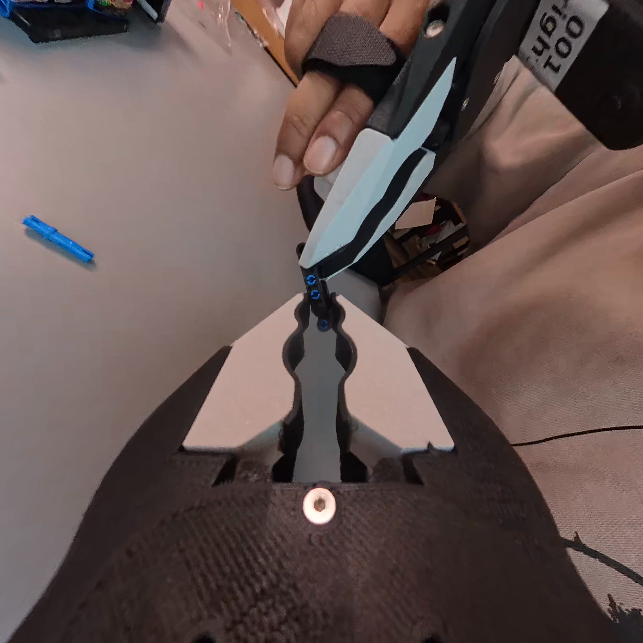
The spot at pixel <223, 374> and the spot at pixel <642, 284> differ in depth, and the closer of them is the spot at pixel <223, 374>.
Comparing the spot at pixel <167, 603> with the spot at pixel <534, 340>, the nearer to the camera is the spot at pixel <167, 603>.
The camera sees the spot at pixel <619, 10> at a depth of 10.4 cm.
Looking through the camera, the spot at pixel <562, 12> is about 11.9 cm away.
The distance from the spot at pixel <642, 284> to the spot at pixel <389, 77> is 21.0 cm.
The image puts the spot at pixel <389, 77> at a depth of 11.0 cm.
